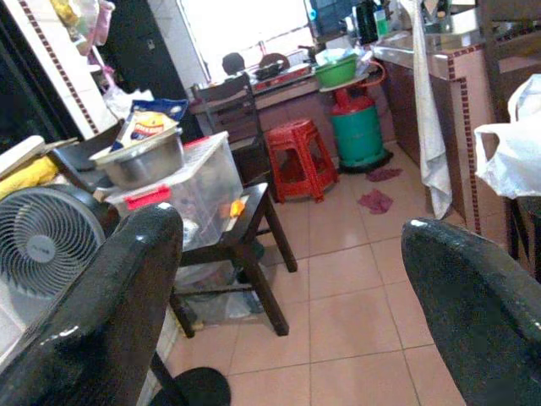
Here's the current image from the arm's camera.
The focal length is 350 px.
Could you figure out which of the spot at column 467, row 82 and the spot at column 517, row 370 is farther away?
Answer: The spot at column 467, row 82.
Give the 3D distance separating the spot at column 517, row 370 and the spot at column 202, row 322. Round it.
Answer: Around 52 inches.
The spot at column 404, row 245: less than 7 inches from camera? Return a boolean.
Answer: True
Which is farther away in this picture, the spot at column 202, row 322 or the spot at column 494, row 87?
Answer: The spot at column 202, row 322.
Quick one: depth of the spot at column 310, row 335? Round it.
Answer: Around 43 inches.
